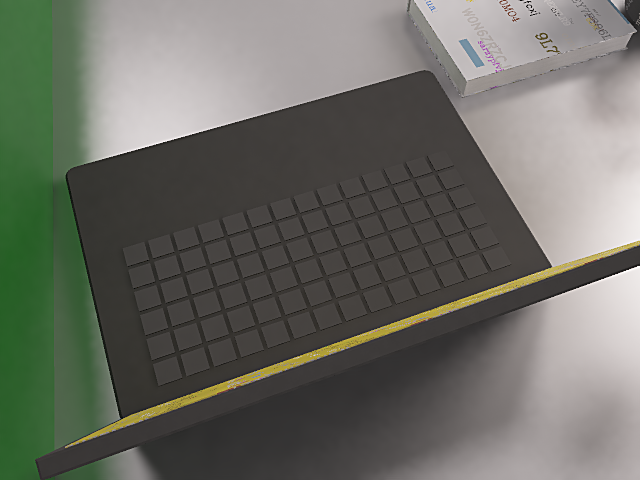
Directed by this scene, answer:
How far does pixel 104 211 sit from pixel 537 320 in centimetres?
33.1

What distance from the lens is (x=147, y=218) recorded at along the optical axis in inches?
20.11

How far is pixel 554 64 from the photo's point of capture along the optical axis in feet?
1.975

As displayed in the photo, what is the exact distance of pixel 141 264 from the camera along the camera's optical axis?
0.491 meters

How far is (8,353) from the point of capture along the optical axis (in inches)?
15.18

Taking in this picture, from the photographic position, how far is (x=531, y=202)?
21.09 inches

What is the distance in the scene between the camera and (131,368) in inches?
17.78

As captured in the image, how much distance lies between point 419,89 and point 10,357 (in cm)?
38.0

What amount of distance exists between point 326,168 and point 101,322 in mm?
205

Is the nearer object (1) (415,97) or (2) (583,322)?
(2) (583,322)

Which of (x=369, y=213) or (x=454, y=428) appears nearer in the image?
(x=454, y=428)

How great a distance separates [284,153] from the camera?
543 millimetres

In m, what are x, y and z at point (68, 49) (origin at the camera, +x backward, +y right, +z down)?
(-0.615, -0.229, -0.174)

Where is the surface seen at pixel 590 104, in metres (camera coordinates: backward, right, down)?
(-0.588, 0.236, -0.118)

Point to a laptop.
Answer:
(296, 255)

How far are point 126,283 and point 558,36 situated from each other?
1.395 feet

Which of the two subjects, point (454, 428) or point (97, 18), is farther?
point (97, 18)

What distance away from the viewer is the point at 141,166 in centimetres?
53.5
